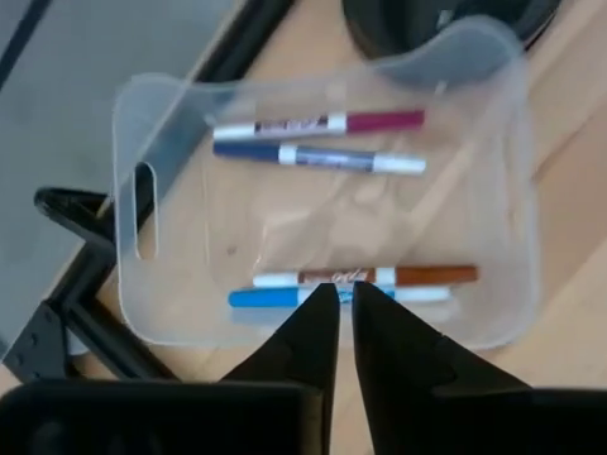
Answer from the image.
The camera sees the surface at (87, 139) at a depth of 47.5 inches.
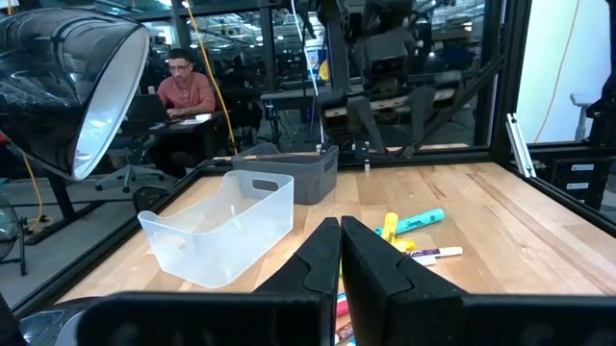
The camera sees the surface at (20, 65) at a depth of 7.8 inches.
